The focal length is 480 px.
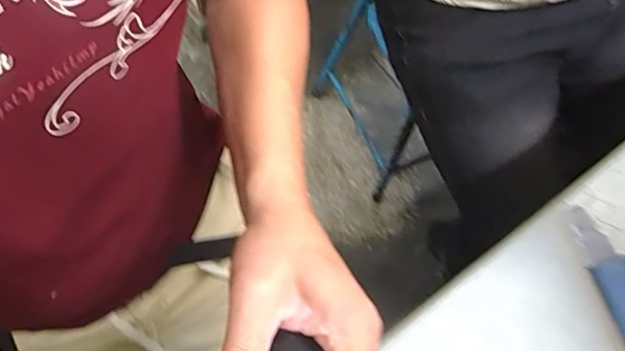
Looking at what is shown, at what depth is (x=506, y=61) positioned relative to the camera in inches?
23.83

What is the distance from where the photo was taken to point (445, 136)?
64.6cm

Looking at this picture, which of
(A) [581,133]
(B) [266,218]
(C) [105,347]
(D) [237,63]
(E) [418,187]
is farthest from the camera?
(E) [418,187]

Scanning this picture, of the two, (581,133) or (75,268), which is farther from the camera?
(581,133)

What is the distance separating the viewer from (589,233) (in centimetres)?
37.7

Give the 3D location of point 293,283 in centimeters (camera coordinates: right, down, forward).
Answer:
(-1.0, 5.6, 24.2)

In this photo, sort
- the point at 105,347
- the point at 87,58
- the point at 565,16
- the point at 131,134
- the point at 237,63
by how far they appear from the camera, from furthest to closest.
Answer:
the point at 565,16 > the point at 105,347 > the point at 237,63 > the point at 131,134 > the point at 87,58

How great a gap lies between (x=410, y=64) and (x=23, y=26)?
0.526m

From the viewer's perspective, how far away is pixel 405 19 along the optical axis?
0.642 metres

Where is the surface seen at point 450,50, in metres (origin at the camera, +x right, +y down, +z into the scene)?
(0.170, -0.155, 0.625)

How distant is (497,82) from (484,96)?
2.4 centimetres

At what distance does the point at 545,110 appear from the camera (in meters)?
0.629

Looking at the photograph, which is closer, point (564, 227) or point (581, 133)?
point (564, 227)

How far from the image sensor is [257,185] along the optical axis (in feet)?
0.953

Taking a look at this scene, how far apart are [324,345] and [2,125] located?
0.622ft

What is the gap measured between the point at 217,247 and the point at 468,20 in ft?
1.326

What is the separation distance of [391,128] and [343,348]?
106.7 centimetres

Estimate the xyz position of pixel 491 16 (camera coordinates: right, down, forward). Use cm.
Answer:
(20.8, -18.6, 59.9)

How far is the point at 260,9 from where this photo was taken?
14.01 inches

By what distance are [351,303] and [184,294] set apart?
0.295 m

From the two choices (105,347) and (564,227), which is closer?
(564,227)

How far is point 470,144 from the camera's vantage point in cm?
61.9

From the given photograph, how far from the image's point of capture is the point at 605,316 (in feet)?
1.190
